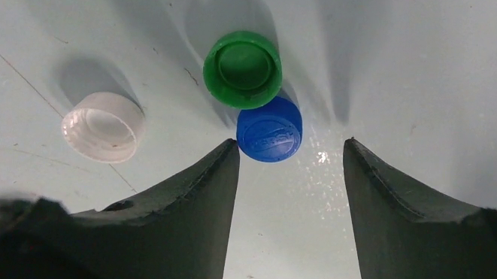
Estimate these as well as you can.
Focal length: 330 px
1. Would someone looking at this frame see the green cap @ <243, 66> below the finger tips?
No.
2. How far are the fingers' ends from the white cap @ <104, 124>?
That's about 8.6 cm.
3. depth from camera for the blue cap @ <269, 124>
Approximately 13.7 cm.
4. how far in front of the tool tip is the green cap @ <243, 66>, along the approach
Looks like 1.6 cm.
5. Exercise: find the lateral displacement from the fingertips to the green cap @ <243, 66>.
From here, 1.9 cm to the left.
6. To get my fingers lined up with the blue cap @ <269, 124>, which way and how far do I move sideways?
Roughly 0.9 cm to the left for the blue cap @ <269, 124>.
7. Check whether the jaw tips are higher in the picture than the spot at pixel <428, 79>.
No.
